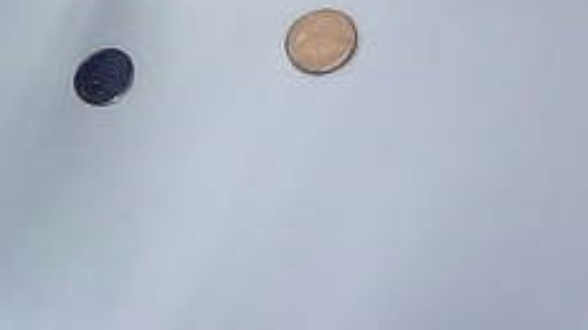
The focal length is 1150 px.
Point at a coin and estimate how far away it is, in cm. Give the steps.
Position in the image: (320, 39)
Edge pixels: (285, 40), (356, 40)
Apparent size = 356 − 285 = 71 px
Actual size ≈ 2.0 cm
Distance from the camera = focal length × actual size ÷ apparent size = 1150 × 2.0 ÷ 71 = 32.4 cm
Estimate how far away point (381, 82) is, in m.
0.308
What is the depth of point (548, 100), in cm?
29.0
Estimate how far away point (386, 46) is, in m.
0.312
